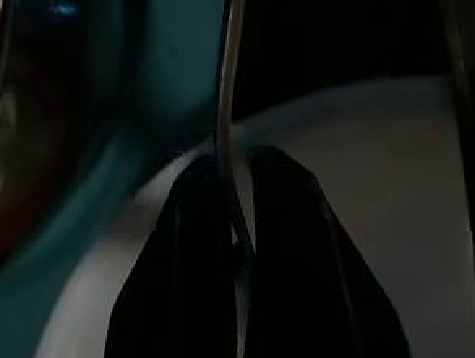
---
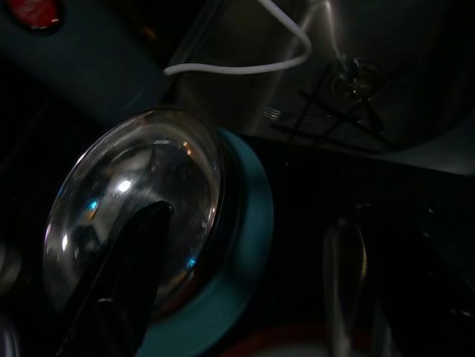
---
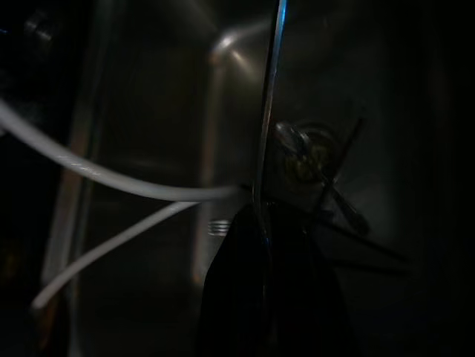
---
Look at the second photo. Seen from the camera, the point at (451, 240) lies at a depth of 18.4 cm.
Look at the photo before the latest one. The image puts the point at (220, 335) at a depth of 18.4 cm.
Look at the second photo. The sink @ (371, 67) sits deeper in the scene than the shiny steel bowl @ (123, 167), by 24.1 cm.
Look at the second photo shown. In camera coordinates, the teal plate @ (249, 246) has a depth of 19.0 cm.
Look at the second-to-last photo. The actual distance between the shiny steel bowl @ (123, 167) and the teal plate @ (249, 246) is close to 11.9 cm.
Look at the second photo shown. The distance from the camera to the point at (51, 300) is 21.4 cm.
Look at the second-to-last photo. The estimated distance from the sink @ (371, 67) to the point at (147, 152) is 40.0 cm.
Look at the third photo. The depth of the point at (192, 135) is 41.7 cm.
